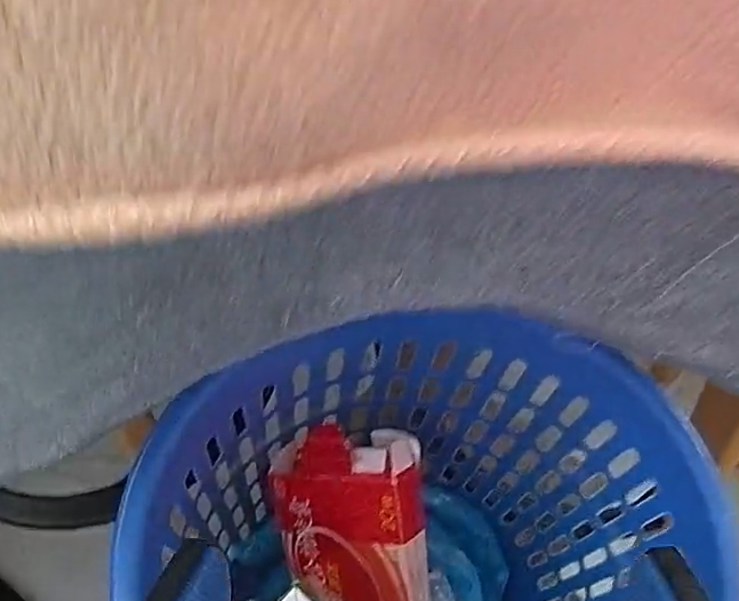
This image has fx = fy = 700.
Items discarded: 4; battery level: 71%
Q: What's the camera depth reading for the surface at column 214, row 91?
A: 9.9 centimeters
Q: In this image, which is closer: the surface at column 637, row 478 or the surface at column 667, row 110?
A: The surface at column 667, row 110
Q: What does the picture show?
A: A blue perforated plastic basket holding a red and white box and some blue plastic sits below a blurry grey and tan surface.
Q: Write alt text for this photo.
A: An open red and white box inside a round blue plastic basket, seen from above.
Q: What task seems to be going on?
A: It looks like an empty box is being thrown away in a blue basket used as a bin.
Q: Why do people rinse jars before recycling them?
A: Rinsing removes leftover food that could smell, attract pests or contaminate other recyclables.
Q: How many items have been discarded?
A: 4 items have been discarded.
